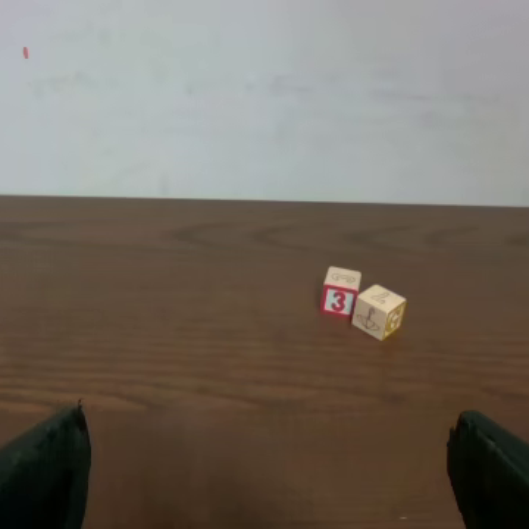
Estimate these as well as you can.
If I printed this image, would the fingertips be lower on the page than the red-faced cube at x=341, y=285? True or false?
true
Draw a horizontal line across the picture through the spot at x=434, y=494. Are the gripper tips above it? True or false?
true
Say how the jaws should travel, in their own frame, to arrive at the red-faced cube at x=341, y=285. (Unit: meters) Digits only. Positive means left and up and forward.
(-0.060, -0.120, 0.283)
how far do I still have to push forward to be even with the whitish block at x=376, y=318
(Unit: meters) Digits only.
0.255
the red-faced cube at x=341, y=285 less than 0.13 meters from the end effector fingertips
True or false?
false
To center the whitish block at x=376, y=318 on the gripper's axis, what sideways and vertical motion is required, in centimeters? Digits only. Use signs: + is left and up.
(-8.5, -13.4)
